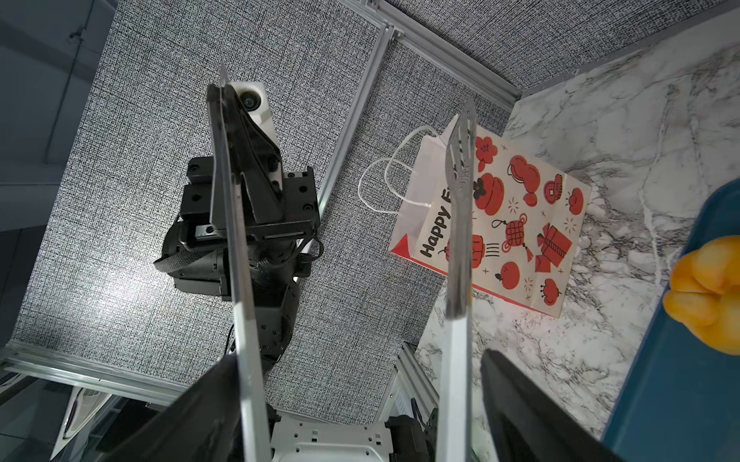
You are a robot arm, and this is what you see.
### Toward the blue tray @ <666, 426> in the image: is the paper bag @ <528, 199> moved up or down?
down

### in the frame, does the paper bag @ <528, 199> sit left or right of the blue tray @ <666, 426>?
left

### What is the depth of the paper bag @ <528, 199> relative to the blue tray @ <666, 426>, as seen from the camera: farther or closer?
farther

